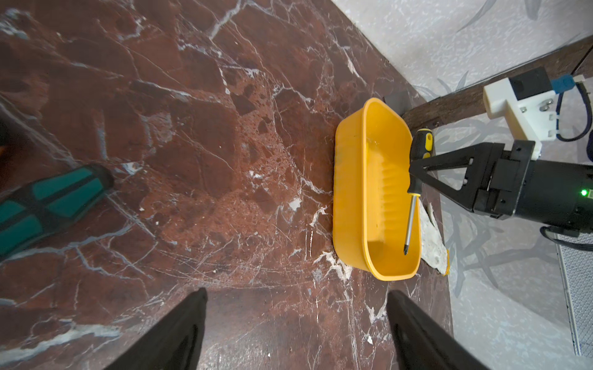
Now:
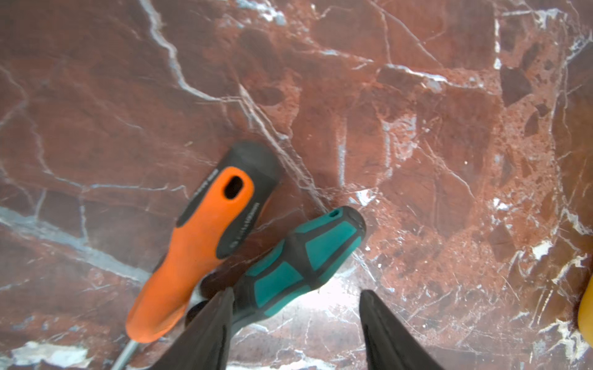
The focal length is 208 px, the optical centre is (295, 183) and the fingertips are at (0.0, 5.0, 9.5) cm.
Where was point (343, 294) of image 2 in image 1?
[120, 252]
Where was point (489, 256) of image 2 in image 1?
[257, 210]
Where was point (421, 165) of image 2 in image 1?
[182, 146]
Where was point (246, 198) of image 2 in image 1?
out of view
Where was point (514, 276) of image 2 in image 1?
[281, 223]
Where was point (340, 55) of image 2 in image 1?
[90, 68]
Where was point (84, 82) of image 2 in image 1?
out of view
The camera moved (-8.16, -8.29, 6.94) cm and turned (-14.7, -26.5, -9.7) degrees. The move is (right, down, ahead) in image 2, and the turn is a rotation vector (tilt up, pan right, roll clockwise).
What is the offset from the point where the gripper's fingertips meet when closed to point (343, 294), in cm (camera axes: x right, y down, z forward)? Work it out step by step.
In image 1: (120, 252)
Lens distortion: small
Without the rotation = (120, 252) rotated by (14.7, 26.5, 9.7) degrees = (245, 171)
Parallax in y = 171 - 294 = -123 px
Pixels from centre = 171 - 183 = -12 px
Depth = (focal length * move down - pixels from centre * move ahead) / parallax = (208 * (-8.29) - (-12) * 6.94) / (-123) = (-1724.32 - (-83.28)) / (-123) = -1641.04 / (-123) = 13.3 cm
Right of the camera ~ 3.1 cm
Down from the camera ~ 6.6 cm
From the fingertips = (right, down, depth) - fingertips = (3.1, 6.6, 13.3) - (0.0, 5.0, 9.5) = (3.1, 1.6, 3.8) cm
Between the fingers? no
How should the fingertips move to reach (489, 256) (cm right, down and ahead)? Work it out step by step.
In image 1: (257, 210)
Lens distortion: small
Without the rotation = (257, 210) rotated by (14.7, 26.5, 9.7) degrees = (356, 157)
Parallax in x = 356 - 489 = -133 px
Pixels from centre = 356 - 295 = 61 px
Depth = (focal length * move right - pixels from centre * move ahead) / parallax = (208 * (-8.16) - 61 * 6.94) / (-133) = (-1697.28 - 423.34) / (-133) = -2120.62 / (-133) = 15.9 cm
Right of the camera ~ 14.9 cm
Down from the camera ~ 5.2 cm
From the fingertips = (right, down, depth) - fingertips = (14.9, 5.2, 15.9) - (0.0, 5.0, 9.5) = (14.9, 0.2, 6.4) cm
Between the fingers? no
